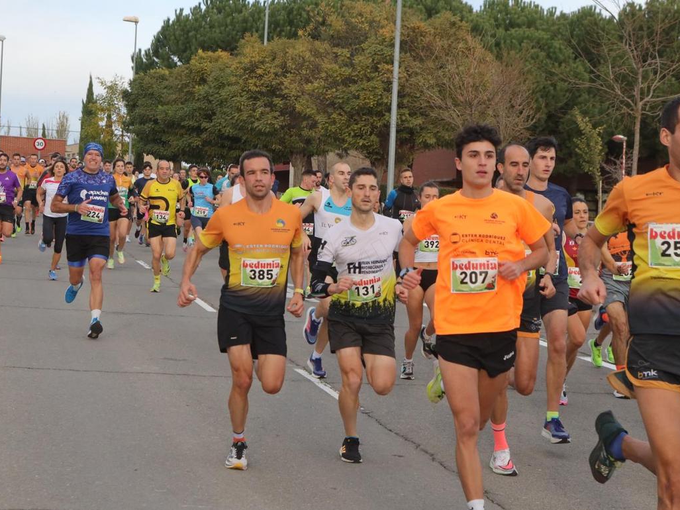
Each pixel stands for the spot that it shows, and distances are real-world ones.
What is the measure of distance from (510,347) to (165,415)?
3091mm

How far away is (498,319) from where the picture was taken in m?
5.24

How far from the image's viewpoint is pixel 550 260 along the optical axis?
6484mm

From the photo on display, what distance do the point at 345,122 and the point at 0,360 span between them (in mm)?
30342

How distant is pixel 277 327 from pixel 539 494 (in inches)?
72.8

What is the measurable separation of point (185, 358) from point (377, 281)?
12.4ft

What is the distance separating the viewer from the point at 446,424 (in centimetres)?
765

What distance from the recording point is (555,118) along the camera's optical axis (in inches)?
1821

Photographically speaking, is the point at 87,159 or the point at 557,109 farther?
the point at 557,109

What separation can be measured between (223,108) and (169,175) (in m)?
35.7

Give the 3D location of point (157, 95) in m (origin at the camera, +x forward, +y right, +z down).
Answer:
(61.86, -10.82, -9.50)

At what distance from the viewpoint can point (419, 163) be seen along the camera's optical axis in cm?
5937

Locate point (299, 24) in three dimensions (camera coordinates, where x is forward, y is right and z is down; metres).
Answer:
(63.74, -2.48, -14.14)

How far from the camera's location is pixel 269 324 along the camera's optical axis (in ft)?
20.9

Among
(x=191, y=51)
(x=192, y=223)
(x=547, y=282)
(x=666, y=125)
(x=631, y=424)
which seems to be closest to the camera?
(x=666, y=125)

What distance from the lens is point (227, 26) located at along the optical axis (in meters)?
66.8

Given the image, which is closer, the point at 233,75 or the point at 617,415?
the point at 617,415

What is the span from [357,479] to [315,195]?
207 inches

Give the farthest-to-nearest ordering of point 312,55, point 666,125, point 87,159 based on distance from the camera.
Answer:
point 312,55 > point 87,159 > point 666,125

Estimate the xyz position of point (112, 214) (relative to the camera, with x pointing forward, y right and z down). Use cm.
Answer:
(1922, -419, -74)

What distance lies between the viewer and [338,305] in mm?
6784

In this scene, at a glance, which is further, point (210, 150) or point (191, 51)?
point (191, 51)

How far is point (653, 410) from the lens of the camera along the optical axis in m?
4.43
